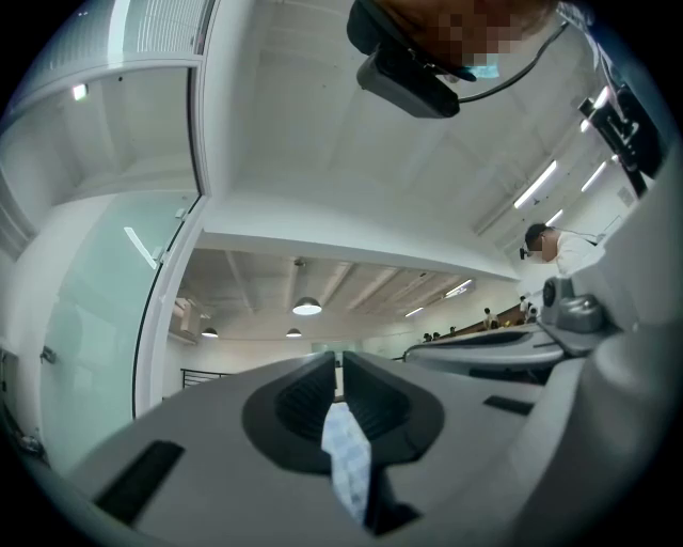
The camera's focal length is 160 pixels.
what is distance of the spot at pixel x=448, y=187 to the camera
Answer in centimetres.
The spot at pixel x=448, y=187 sits about 252.7 cm away.
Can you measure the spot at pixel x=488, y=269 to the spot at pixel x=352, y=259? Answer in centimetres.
Roughly 302.1 cm.
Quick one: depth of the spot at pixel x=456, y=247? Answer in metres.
I'd estimate 2.397 m.
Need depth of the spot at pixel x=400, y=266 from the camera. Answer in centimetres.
Roughly 180.8 cm from the viewpoint.
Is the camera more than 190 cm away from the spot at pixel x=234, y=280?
Yes
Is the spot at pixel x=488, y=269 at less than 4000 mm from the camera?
Yes
